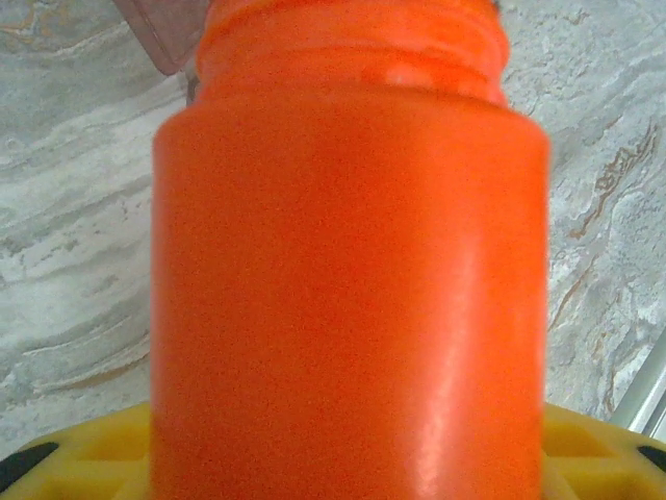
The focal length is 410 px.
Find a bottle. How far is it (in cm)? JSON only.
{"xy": [348, 260], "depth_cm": 4.6}
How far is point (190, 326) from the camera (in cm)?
5.1
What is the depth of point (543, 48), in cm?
16.1
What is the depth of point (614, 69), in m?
0.178
